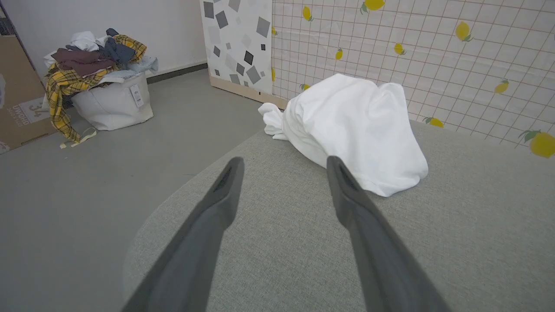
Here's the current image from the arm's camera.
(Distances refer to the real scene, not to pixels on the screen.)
Query: dist the spot at 459,118 to the spot at 398,17? Use a full sentence.
Result: The 3D distance between the spot at 459,118 and the spot at 398,17 comes to 453 mm.
Query: In terms of distance to the camera, which is greater: the spot at 167,211 or the spot at 101,53? Use a full sentence.
Result: Of the spot at 167,211 and the spot at 101,53, the camera is farther from the spot at 101,53.
Query: Compute the depth of the spot at 80,57 in camera coordinates. Use a full sentence.
Result: The image puts the spot at 80,57 at a depth of 886 mm.
